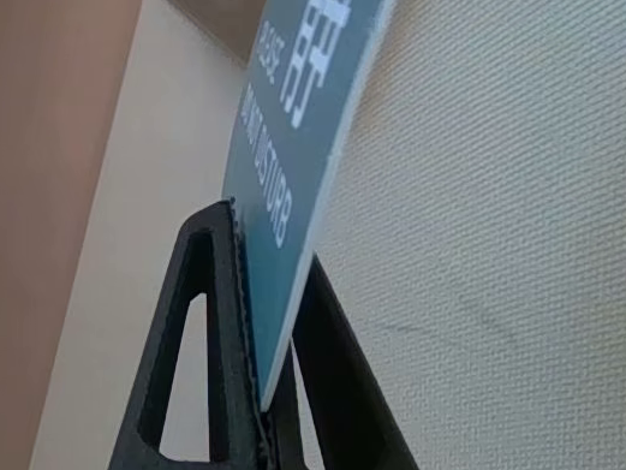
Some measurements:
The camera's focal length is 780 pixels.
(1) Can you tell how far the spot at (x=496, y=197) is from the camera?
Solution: The depth is 17.2 centimetres.
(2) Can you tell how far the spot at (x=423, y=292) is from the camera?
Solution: The depth is 18.9 centimetres.
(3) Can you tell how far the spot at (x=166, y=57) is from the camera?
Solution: The depth is 27.0 centimetres.
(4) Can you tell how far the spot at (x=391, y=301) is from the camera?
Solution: The depth is 19.7 centimetres.
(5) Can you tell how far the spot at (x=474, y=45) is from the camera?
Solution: The depth is 17.4 centimetres.
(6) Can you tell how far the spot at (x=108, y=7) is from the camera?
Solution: The depth is 38.3 centimetres.
